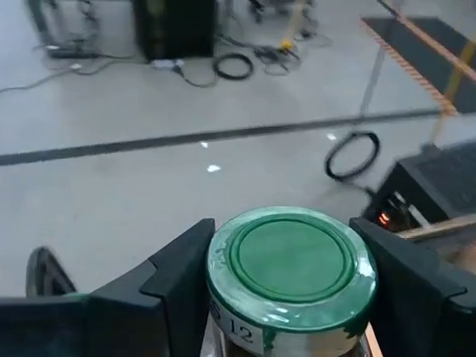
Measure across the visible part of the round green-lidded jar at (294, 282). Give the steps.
True size ≈ 4.1 cm
Opposite edges: (207, 282), (376, 282)
Apparent size = 376 - 207 = 169 px
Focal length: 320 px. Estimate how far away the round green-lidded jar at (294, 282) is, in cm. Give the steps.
Depth = focal length * true size / apparent size = 320 * 4.1 / 169 = 7.8 cm
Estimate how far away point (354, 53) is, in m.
2.466
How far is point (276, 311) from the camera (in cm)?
7.3
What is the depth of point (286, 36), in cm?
249.5
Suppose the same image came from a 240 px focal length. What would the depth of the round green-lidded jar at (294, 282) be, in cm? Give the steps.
Depth = focal length * true size / apparent size = 240 * 4.1 / 169 = 5.8 cm
